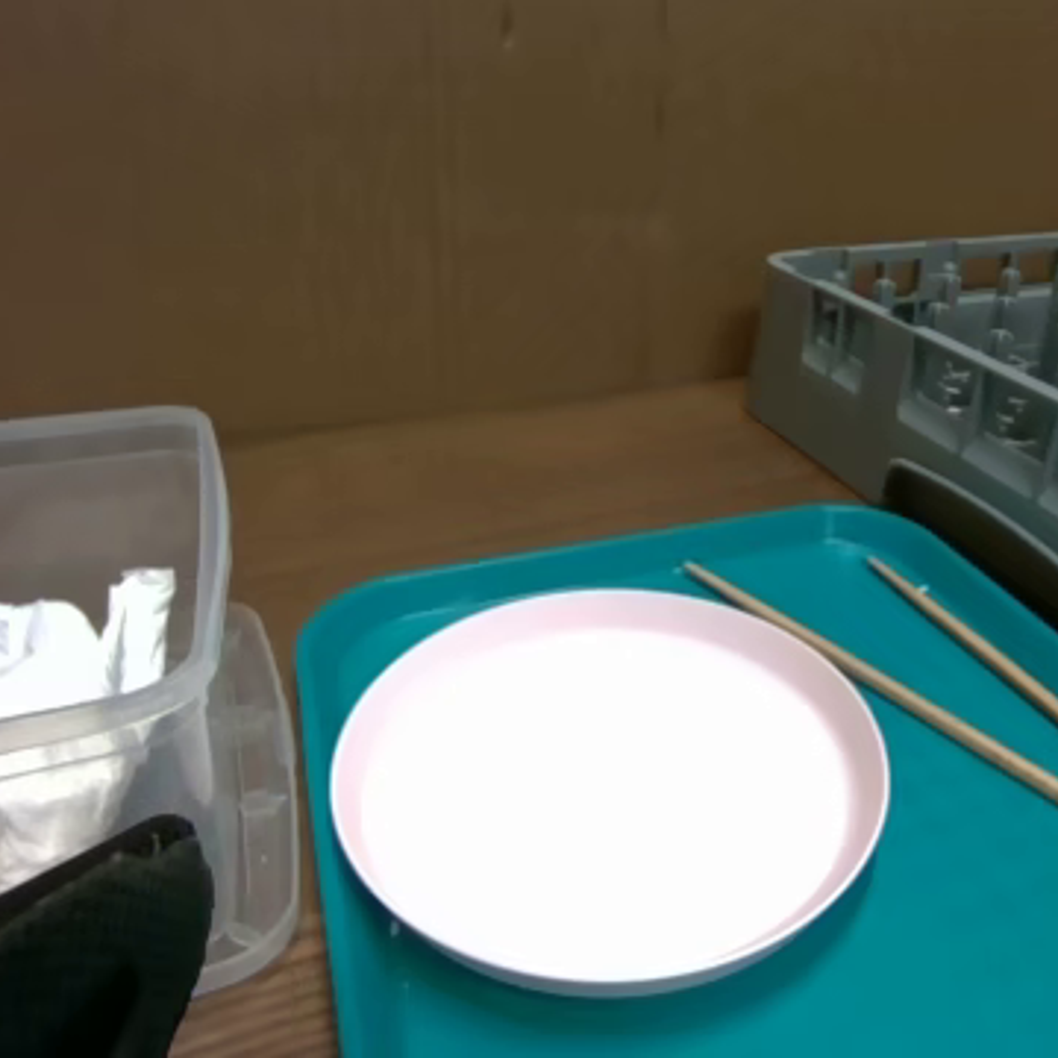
**Question:** For my lab report, what is the width of the large white round plate seen at (612, 780), in centimeters? Round it. Format: JSON
**Answer:** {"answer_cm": 18}

